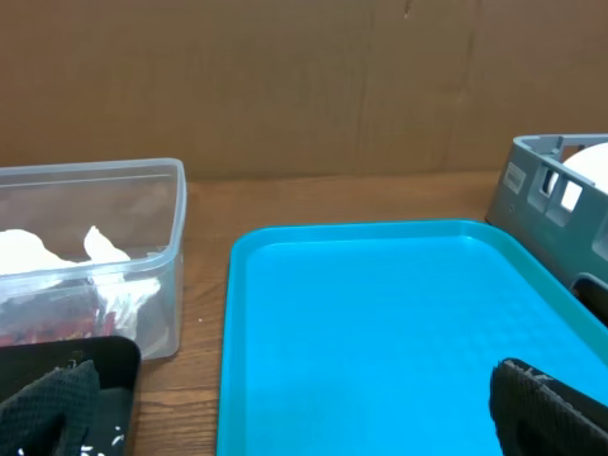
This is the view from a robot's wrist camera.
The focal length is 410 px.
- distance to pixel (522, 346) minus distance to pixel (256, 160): -281 mm.
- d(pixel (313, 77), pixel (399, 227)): 240 mm.
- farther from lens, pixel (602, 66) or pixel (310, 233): Pixel (602, 66).
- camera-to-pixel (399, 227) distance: 468 mm.
